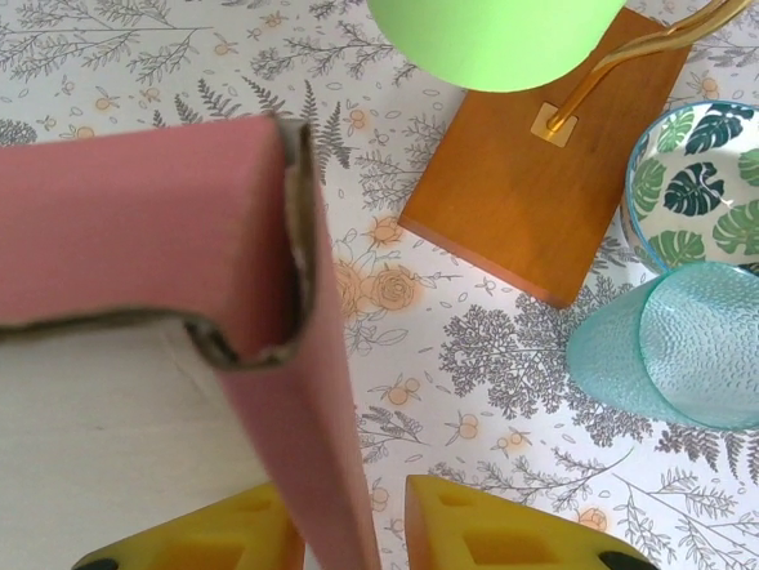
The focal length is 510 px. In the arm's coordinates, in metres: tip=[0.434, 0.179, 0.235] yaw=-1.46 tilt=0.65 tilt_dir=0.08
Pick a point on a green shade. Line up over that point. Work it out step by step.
Green shade: pixel (496, 45)
Going straight down, the gripper lands at: (344, 444)
Gap right in the image ≈ 0.043 m
Gap up in the image ≈ 0.119 m
Image right, in the arm's axes = (cos(yaw), sin(yaw)) = (cos(-1.46), sin(-1.46)) = (0.111, -0.994)
Image up, in the arm's axes = (-sin(yaw), cos(yaw)) = (0.994, 0.111)
Move = gap right * image right + gap up * image up = 0.043 * (0.111, -0.994) + 0.119 * (0.994, 0.111) = (0.123, -0.030) m
New position = tip + move = (0.434, 0.179) + (0.123, -0.030) = (0.557, 0.149) m
Length of the move = sqrt(0.123^2 + (-0.030)^2) = 0.127 m
Lined up before the move (within 0.02 m)? 0.127 >= 0.02, so no
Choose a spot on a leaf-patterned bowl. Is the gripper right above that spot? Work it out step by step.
Leaf-patterned bowl: pixel (691, 183)
Going straight down, the gripper lands at: (344, 444)
Gap right in the image ≈ 0.231 m
Gap up in the image ≈ 0.163 m
Image right, in the arm's axes = (cos(yaw), sin(yaw)) = (cos(-1.46), sin(-1.46)) = (0.111, -0.994)
Image up, in the arm's axes = (-sin(yaw), cos(yaw)) = (0.994, 0.111)
Move = gap right * image right + gap up * image up = 0.231 * (0.111, -0.994) + 0.163 * (0.994, 0.111) = (0.188, -0.212) m
New position = tip + move = (0.434, 0.179) + (0.188, -0.212) = (0.622, -0.033) m
Length of the move = sqrt(0.188^2 + (-0.212)^2) = 0.283 m
Lined up (within 0.02 m)? 0.283 >= 0.02, so no
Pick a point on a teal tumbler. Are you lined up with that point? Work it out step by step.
Teal tumbler: pixel (669, 353)
Going straight down, the gripper lands at: (344, 444)
Gap right in the image ≈ 0.196 m
Gap up in the image ≈ 0.050 m
Image right, in the arm's axes = (cos(yaw), sin(yaw)) = (cos(-1.46), sin(-1.46)) = (0.111, -0.994)
Image up, in the arm's axes = (-sin(yaw), cos(yaw)) = (0.994, 0.111)
Move = gap right * image right + gap up * image up = 0.196 * (0.111, -0.994) + 0.050 * (0.994, 0.111) = (0.071, -0.189) m
New position = tip + move = (0.434, 0.179) + (0.071, -0.189) = (0.505, -0.010) m
Length of the move = sqrt(0.071^2 + (-0.189)^2) = 0.202 m
Lined up (within 0.02 m)? 0.202 >= 0.02, so no
